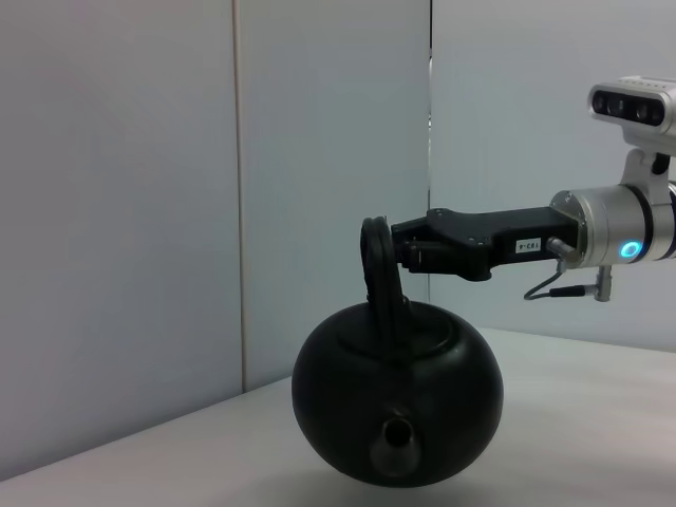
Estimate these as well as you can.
Query: which of the spot at column 48, row 435 and the spot at column 223, row 356 does the camera see from farther away
a) the spot at column 48, row 435
b) the spot at column 223, row 356
Result: b
Query: Which is farther from the spot the photo was taken from, the spot at column 584, row 89 or the teapot located at column 397, row 406?
a) the spot at column 584, row 89
b) the teapot located at column 397, row 406
Result: a
Query: Range to the spot at column 508, row 120?
a) 9.1cm
b) 86.9cm
c) 19.2cm
d) 40.9cm
Result: b
